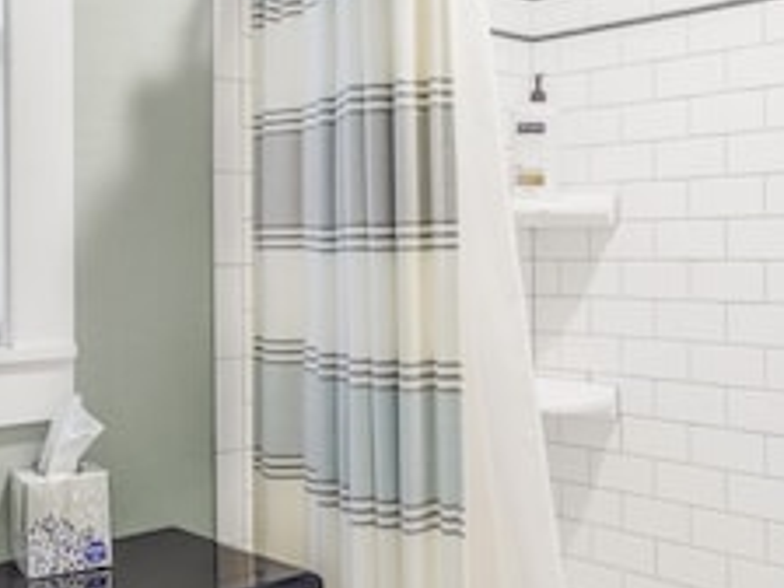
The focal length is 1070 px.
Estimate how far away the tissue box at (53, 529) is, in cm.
158.0
